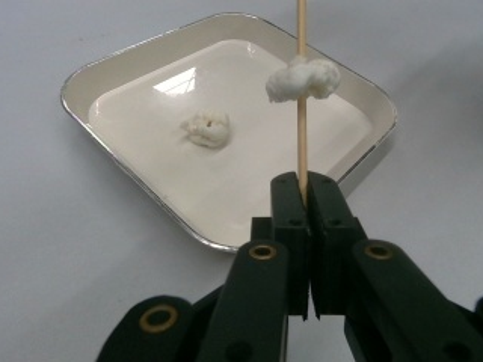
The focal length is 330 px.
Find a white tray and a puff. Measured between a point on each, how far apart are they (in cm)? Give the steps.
White tray: pixel (127, 52), depth ≈ 19.7 cm
Puff: pixel (206, 130), depth ≈ 17.5 cm
Gap across the image ≈ 7.3 cm
Depth gap = 19.7 - 17.5 = 2.2 cm
Distance = √(gap across the image² + depth gap²) = √(7.3² + 2.2²) = 7.6 cm
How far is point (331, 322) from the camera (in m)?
0.135
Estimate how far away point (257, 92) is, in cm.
21.6
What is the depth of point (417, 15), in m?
0.322
